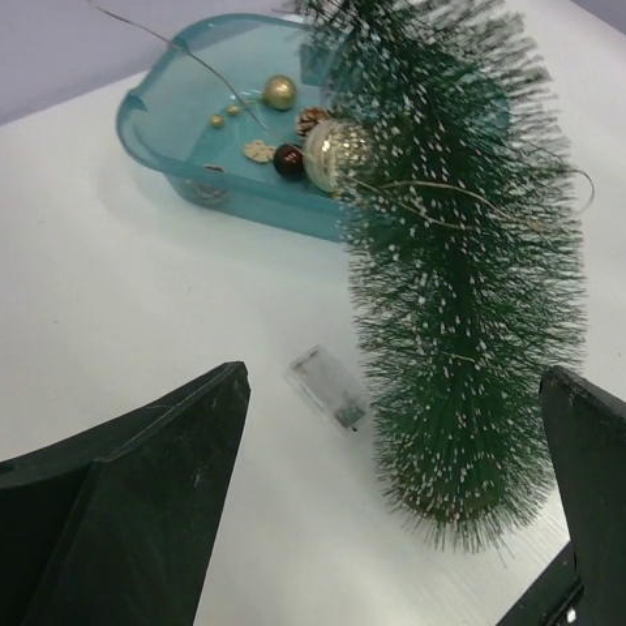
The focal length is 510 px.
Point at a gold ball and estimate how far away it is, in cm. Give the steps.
Location: (281, 90)
Opposite edges: (272, 108), (288, 77)
Size in pixels = sqrt((288 - 272)**2 + (108 - 77)**2) = 35 px
Physical size ~ 3.9 cm
Depth = focal length * physical size / size in pixels = 510 * 3.9 / 35 = 56.8 cm
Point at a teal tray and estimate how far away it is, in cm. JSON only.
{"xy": [164, 129], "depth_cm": 52.6}
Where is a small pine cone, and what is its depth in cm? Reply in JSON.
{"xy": [312, 116], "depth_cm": 56.1}
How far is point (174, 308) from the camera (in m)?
0.472
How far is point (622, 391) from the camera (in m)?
0.468
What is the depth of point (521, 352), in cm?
23.4
